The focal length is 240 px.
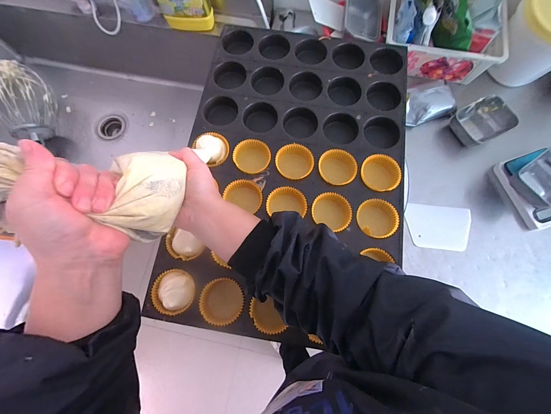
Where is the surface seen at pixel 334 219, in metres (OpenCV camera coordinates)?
(0.108, 0.022, 0.435)

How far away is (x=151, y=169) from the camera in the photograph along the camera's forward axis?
0.240 metres

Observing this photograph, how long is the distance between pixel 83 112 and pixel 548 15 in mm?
1624

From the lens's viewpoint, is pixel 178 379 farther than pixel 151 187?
Yes

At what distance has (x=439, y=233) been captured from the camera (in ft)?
1.890

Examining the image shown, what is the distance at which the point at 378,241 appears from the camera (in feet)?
1.320

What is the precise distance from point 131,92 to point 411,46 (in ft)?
3.550

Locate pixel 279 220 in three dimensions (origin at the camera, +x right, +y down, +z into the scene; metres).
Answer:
(0.005, 0.015, 0.263)

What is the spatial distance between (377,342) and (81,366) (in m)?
0.221

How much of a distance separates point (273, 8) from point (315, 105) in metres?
0.557

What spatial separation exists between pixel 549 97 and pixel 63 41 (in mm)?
1770

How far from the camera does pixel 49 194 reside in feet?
0.612

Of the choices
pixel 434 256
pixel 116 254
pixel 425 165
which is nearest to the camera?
pixel 116 254

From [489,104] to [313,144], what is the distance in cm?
55.7

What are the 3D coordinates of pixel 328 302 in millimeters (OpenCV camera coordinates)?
(51, 92, 229)

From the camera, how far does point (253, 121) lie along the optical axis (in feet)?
1.598

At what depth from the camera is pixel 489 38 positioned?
1.905 feet

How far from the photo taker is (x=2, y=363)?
0.507 ft

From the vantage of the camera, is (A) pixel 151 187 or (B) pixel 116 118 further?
(B) pixel 116 118

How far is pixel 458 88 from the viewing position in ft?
2.287

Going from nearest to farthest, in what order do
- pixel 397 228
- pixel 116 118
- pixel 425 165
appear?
pixel 397 228 < pixel 425 165 < pixel 116 118

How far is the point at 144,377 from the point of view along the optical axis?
4.002ft
